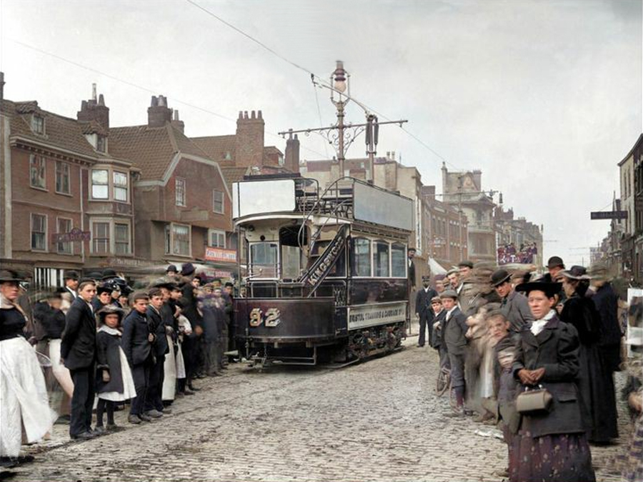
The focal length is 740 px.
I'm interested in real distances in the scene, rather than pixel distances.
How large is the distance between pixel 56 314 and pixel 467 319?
5314 mm

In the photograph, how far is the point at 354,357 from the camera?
1694cm

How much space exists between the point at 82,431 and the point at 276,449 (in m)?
2.43

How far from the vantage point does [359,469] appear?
267 inches

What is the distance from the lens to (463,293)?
449 inches

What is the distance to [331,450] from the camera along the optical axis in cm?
756

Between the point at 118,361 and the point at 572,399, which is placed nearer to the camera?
the point at 572,399

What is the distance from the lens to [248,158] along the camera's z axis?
3756 cm

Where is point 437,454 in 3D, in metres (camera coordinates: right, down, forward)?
(1.16, 2.14, 7.41)

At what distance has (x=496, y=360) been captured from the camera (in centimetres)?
831

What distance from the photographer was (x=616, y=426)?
7836 mm

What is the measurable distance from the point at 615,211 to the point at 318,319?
5.92 m

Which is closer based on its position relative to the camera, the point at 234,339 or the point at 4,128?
the point at 234,339

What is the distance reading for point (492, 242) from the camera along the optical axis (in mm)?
76375

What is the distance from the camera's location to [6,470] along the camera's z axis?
22.6 feet

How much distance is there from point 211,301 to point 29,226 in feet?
34.8

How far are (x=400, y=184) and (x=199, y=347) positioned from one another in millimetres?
44025

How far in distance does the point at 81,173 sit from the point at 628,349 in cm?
2228

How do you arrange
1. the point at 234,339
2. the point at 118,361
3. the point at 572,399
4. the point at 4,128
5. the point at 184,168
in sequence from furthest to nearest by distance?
1. the point at 184,168
2. the point at 4,128
3. the point at 234,339
4. the point at 118,361
5. the point at 572,399

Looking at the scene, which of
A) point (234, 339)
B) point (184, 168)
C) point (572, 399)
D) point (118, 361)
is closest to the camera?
point (572, 399)

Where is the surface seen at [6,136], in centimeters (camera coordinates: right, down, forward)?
(-968, -322, 2269)

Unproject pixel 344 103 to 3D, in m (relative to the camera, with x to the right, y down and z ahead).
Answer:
(0.77, -4.54, 24.48)

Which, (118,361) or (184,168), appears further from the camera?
(184,168)
